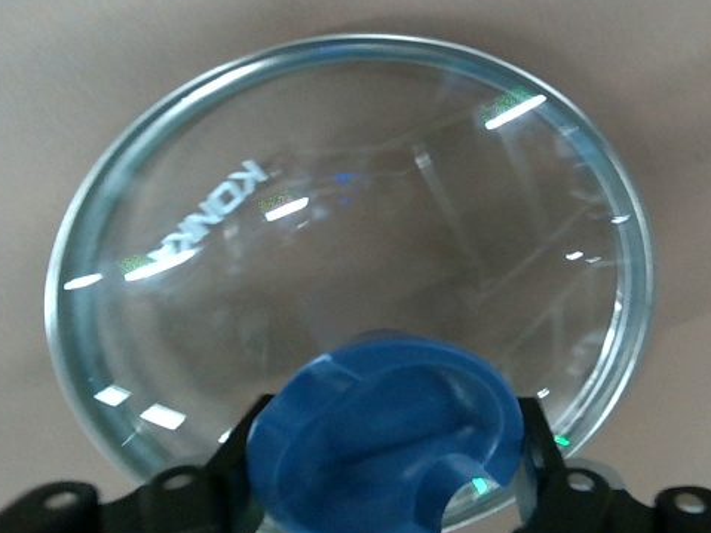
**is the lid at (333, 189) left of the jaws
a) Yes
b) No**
a

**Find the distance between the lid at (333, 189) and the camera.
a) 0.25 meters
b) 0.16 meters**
b

